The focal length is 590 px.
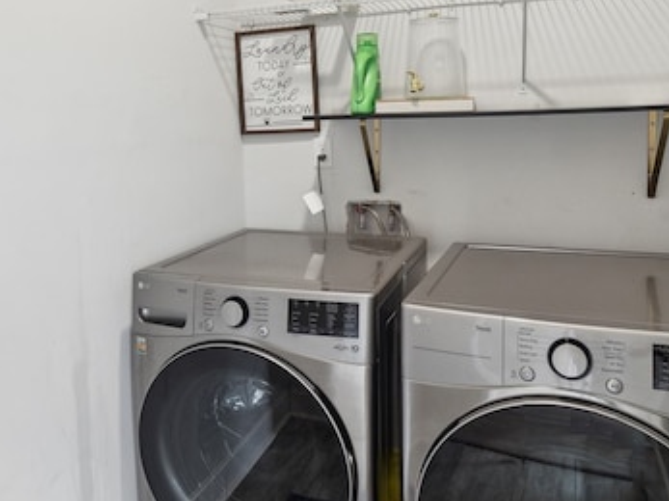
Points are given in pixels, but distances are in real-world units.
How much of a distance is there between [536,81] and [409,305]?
0.96 meters

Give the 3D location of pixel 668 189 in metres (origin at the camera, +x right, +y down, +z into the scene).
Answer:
(0.94, -0.18, 1.77)

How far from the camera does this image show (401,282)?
5.28ft

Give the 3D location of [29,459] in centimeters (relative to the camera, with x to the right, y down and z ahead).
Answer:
(-66, 45, 127)

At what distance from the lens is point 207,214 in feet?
6.34

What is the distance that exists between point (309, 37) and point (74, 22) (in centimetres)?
88

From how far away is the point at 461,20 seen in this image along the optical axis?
1848 mm

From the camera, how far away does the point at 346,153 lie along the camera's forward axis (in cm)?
205

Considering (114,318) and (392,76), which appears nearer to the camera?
(114,318)

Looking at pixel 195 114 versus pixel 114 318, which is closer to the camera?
pixel 114 318

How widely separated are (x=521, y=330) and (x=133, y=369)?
0.95 m

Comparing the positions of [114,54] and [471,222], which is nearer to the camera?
[114,54]

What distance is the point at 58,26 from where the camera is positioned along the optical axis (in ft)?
4.16

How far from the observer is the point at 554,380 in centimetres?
117

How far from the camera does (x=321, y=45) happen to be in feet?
6.57

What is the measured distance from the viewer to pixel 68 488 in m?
1.40

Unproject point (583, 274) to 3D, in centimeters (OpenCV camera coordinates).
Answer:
(62, 5, 157)

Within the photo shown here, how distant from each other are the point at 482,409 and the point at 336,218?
1016 millimetres

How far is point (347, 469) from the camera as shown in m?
1.38

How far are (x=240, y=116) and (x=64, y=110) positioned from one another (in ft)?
2.86

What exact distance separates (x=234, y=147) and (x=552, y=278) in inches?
45.3
